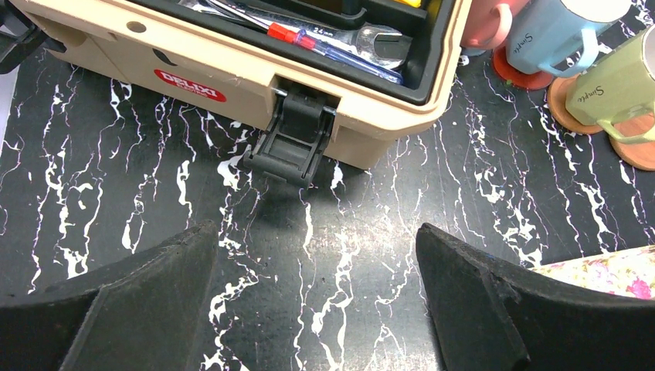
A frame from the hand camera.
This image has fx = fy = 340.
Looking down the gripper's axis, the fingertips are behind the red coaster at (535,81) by 31 cm.
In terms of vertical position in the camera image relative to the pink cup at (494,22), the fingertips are further down.
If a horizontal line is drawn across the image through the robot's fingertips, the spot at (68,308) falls below it.
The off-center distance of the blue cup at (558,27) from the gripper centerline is 26 cm to the right.
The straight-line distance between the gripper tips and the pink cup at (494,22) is 36 cm.
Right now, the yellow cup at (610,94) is 41 cm from the gripper tips.
